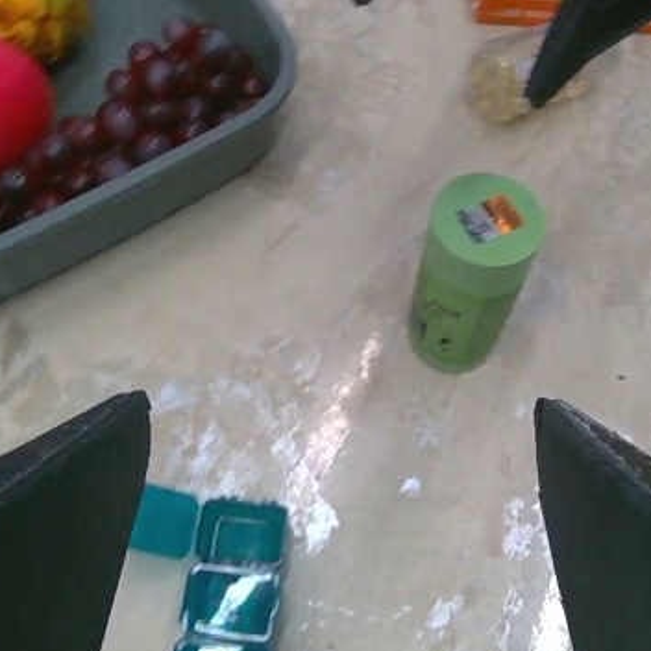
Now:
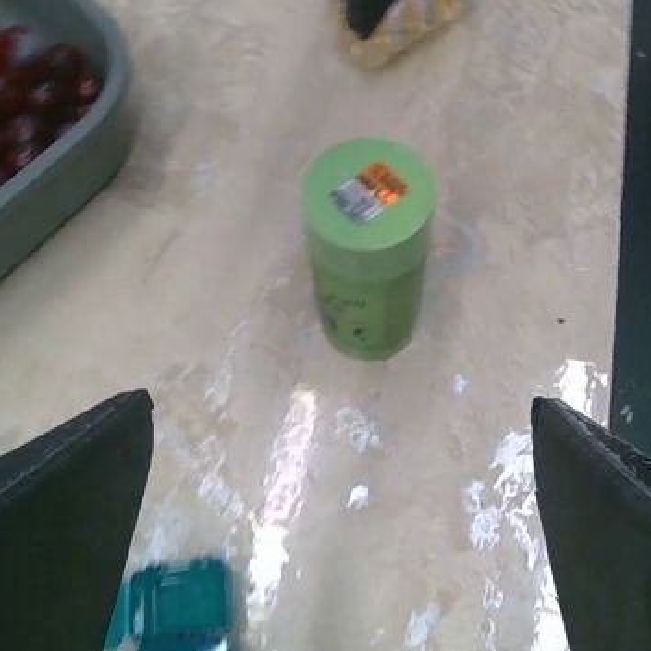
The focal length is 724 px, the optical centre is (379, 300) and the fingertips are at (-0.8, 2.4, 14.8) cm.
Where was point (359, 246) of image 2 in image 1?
[473, 260]
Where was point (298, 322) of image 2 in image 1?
[388, 324]
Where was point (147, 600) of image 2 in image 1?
[210, 529]
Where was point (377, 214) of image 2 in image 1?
[493, 237]
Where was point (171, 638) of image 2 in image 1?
[226, 565]
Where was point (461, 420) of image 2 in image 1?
[515, 443]
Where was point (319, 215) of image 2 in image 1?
[443, 227]
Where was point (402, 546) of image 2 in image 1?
[440, 539]
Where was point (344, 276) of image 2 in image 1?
[452, 285]
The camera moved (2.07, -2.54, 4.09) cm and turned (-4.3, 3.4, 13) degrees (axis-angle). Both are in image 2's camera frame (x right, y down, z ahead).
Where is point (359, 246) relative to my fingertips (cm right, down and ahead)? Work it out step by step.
Match in image 1: (473, 260)
Lens distortion: small
Without the rotation = (473, 260) rotated by (4.3, -3.4, -13) degrees = (413, 191)
Parallax in y = 191 − 246 = -55 px
Pixels from centre = 191 − 300 = -109 px
Depth = (focal length × move down − pixels from centre × move ahead) / parallax = (724 × (-2.54) − (-109) × 4.09) / (-55) = (-1838.96 − (-445.81)) / (-55) = -1393.15 / (-55) = 25.3 cm
Right of the camera = (x − centre x) × depth / focal length = (359 − 379) × 25.3 / 724 = -0.7 cm
Down from the camera = (y − centre y) × depth / focal length = (246 − 300) × 25.3 / 724 = -1.9 cm
Offset = (right, down, depth) − fingertips = (-0.7, -1.9, 25.3) − (-0.8, 2.4, 14.8) = (0.1, -4.3, 10.5) cm
Would the fingertips close on that exact spot? no
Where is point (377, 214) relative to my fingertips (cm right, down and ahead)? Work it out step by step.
Match in image 1: (493, 237)
Lens distortion: small
Without the rotation = (493, 237) rotated by (4.3, -3.4, -13) degrees = (427, 163)
Parallax in y = 163 − 214 = -51 px
Pixels from centre = 163 − 300 = -137 px
Depth = (focal length × move down − pixels from centre × move ahead) / parallax = (724 × (-2.54) − (-137) × 4.09) / (-51) = (-1838.96 − (-560.33)) / (-51) = -1278.63 / (-51) = 25.1 cm
Right of the camera = (x − centre x) × depth / focal length = (377 − 379) × 25.1 / 724 = -0.1 cm
Down from the camera = (y − centre y) × depth / focal length = (214 − 300) × 25.1 / 724 = -3.0 cm
Offset = (right, down, depth) − fingertips = (-0.1, -3.0, 25.1) − (-0.8, 2.4, 14.8) = (0.7, -5.4, 10.3) cm
Would the fingertips close on that exact spot? no
